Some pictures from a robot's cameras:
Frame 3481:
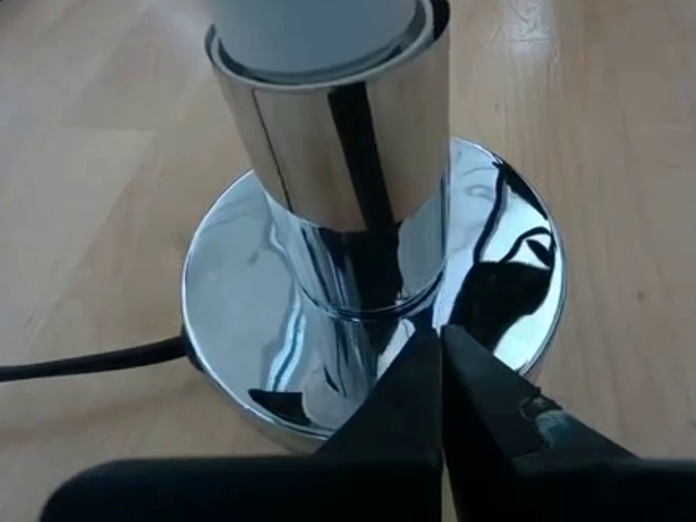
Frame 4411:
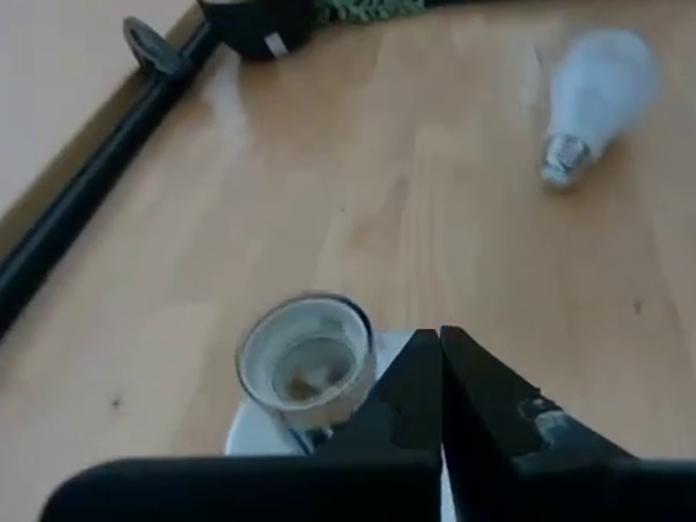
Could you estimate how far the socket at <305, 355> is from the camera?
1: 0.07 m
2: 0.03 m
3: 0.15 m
3

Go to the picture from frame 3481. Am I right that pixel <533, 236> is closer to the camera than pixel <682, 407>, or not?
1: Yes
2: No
2

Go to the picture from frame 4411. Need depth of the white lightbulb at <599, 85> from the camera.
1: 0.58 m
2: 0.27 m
2

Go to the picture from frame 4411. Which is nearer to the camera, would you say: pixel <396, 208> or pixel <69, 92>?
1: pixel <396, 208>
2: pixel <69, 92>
1

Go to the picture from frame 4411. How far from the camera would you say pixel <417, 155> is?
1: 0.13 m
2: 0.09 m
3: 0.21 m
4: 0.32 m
4

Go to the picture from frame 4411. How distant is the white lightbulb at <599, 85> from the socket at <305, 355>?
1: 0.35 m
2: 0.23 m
2

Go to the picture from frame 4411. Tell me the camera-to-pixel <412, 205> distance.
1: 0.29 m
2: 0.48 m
1

